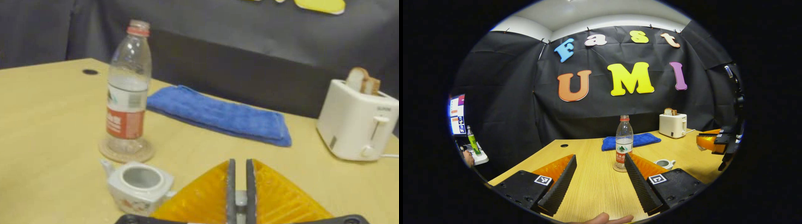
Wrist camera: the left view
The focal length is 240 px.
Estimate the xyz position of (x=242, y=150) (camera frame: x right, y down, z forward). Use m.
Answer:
(0.083, 0.090, 0.473)

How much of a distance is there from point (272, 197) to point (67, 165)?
0.31 m

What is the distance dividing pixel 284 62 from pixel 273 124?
23.0 cm

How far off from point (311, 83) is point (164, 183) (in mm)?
570

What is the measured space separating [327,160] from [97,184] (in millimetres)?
426

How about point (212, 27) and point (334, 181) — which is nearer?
point (334, 181)

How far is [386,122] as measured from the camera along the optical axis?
0.37m

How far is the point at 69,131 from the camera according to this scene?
0.41 metres

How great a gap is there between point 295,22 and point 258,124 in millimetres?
357

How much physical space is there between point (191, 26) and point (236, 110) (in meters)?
0.36

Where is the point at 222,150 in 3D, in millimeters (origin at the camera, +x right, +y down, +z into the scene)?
(42, 86, 462)

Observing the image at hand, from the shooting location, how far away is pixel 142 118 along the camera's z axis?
36.0cm

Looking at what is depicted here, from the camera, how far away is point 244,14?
65.7 centimetres

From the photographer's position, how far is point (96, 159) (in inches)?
13.83

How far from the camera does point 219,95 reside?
0.78 metres

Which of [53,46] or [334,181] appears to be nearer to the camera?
[334,181]

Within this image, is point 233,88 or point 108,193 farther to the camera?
point 233,88

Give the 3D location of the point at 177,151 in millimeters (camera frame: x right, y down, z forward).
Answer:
(-41, 84, 434)

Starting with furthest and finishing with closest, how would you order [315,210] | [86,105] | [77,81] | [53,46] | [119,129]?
[53,46], [77,81], [86,105], [119,129], [315,210]

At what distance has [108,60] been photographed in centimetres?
97.3

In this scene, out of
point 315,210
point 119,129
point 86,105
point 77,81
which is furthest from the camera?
point 77,81

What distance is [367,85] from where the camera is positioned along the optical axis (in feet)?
1.47

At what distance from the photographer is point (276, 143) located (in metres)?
0.50
